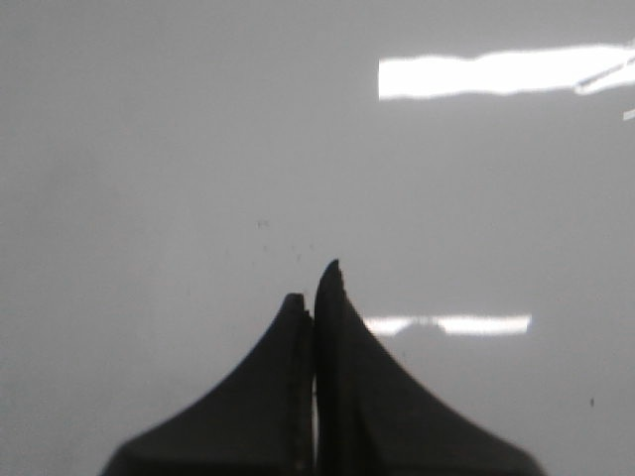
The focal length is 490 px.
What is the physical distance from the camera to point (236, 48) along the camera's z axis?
42.3cm

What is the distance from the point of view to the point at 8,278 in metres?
0.379

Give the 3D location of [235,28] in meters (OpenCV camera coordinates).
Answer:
(-0.072, -0.164, 0.426)

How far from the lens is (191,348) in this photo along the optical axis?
0.372 metres

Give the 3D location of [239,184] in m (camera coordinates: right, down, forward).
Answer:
(-0.065, -0.026, 0.401)

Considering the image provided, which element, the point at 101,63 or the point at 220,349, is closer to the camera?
the point at 220,349

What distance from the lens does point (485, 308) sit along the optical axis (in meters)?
0.387

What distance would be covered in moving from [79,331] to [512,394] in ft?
1.089

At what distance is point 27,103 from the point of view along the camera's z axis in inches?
16.07

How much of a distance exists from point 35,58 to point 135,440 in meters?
0.449

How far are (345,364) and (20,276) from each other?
0.376m

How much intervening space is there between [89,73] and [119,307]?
0.652 feet

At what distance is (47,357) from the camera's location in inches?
14.45

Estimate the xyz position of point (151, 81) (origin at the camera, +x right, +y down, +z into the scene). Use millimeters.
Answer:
(-142, -114, 415)

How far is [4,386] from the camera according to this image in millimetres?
362

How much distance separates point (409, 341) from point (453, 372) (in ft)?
0.132

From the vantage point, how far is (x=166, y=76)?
416 millimetres

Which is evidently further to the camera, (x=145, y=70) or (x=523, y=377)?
(x=145, y=70)

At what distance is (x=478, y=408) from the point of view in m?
0.370

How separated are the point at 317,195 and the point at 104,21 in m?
0.239

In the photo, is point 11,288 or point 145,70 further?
point 145,70
